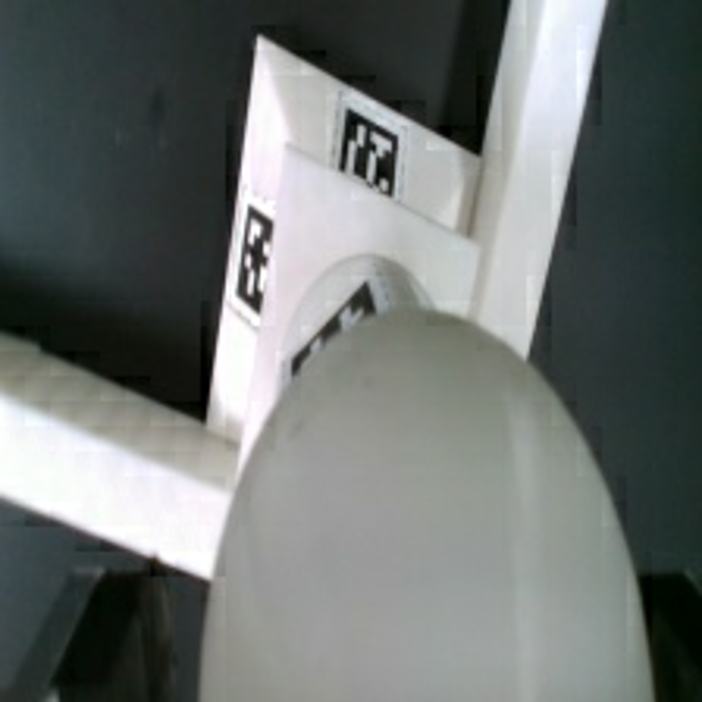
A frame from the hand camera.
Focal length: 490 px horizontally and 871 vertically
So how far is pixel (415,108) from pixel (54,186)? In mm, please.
Roughly 135 mm in a straight line.
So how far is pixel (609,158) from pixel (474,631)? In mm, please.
Roughly 176 mm in a straight line.
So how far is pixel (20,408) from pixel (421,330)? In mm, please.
Roughly 150 mm in a straight line.
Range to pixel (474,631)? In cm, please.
Approximately 6.2 cm.
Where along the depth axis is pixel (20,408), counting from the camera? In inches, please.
Pixel (20,408) sits about 6.4 in away.
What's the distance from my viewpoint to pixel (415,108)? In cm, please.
19.1 cm or so.
